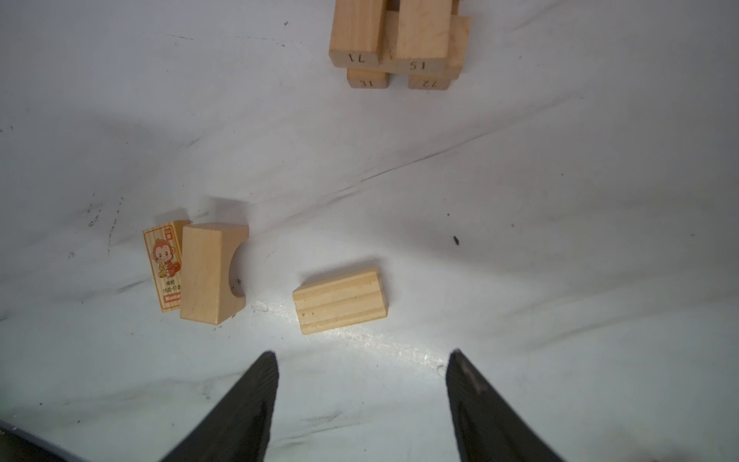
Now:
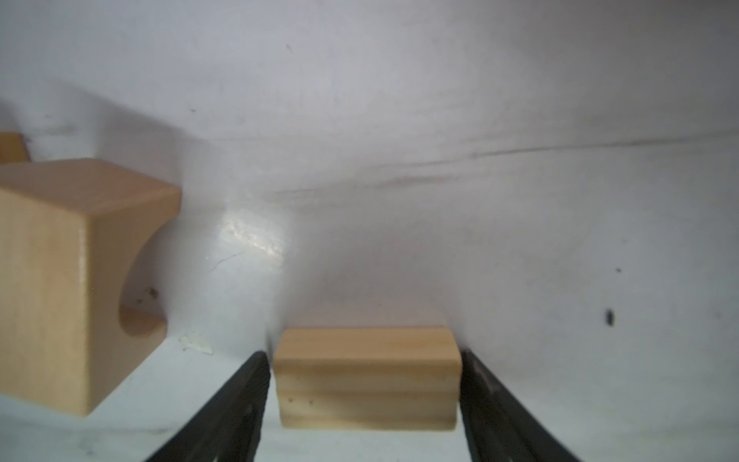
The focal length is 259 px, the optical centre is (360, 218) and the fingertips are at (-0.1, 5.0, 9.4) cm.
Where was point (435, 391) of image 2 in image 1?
[369, 292]
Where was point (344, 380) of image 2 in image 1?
[325, 296]
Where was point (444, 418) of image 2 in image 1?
[379, 309]
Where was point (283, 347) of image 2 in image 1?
[297, 289]
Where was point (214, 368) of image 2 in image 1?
[269, 320]
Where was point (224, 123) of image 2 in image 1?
[263, 195]
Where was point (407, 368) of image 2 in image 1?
[352, 282]
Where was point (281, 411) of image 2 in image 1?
[300, 323]
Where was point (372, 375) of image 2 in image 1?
[338, 290]
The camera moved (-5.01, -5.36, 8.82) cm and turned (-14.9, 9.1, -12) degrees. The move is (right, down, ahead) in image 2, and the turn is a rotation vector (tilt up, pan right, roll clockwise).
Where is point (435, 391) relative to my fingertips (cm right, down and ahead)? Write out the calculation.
In image 1: (369, 292)
Lens distortion: small
Without the rotation = (369, 292) rotated by (14.9, -9.1, 12) degrees = (320, 219)
Parallax in y = 219 − 391 = -172 px
Pixels from centre = 219 − 218 = 1 px
Depth = (focal length × move down − pixels from centre × move ahead) ÷ parallax = (259 × (-5.36) − 1 × 8.82) ÷ (-172) = (-1388.24 − 8.82) ÷ (-172) = -1397.06 ÷ (-172) = 8.1 cm
Right of the camera ≈ 2.4 cm
Down from the camera ≈ 5.1 cm
From the fingertips = (right, down, depth) − fingertips = (2.4, 5.1, 8.1) − (-0.1, 5.0, 9.4) = (2.5, 0.1, -1.3) cm
Between the fingers? maybe
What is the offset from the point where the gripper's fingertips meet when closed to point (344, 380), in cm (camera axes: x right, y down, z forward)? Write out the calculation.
In image 1: (325, 296)
Lens distortion: small
Without the rotation = (325, 296) rotated by (14.9, -9.1, 12) degrees = (275, 215)
Parallax in y = 215 − 380 = -165 px
Pixels from centre = 215 − 218 = -3 px
Depth = (focal length × move down − pixels from centre × move ahead) ÷ parallax = (259 × (-5.36) − (-3) × 8.82) ÷ (-165) = (-1388.24 − (-26.46)) ÷ (-165) = -1361.78 ÷ (-165) = 8.3 cm
Right of the camera ≈ -0.5 cm
Down from the camera ≈ 4.8 cm
From the fingertips = (right, down, depth) − fingertips = (-0.5, 4.8, 8.3) − (-0.1, 5.0, 9.4) = (-0.4, -0.2, -1.1) cm
Between the fingers? yes
